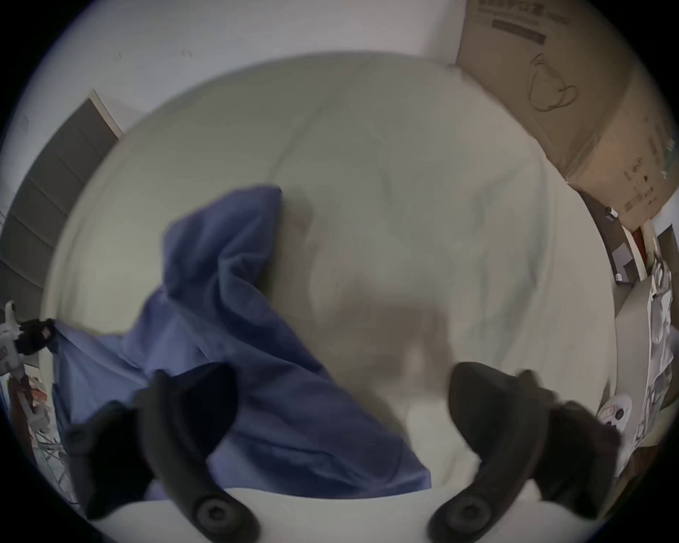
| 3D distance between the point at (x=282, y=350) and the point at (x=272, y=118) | 22.0 centimetres |
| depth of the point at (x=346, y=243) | 11.4 centimetres |
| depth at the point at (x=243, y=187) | 13.4 centimetres |
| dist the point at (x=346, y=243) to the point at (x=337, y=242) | 0.5 centimetres |
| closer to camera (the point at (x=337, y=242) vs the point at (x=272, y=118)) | the point at (x=337, y=242) |
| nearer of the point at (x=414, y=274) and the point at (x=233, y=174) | the point at (x=414, y=274) |
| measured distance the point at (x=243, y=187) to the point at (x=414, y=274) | 13.2 centimetres |
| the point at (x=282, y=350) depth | 9.2 centimetres |
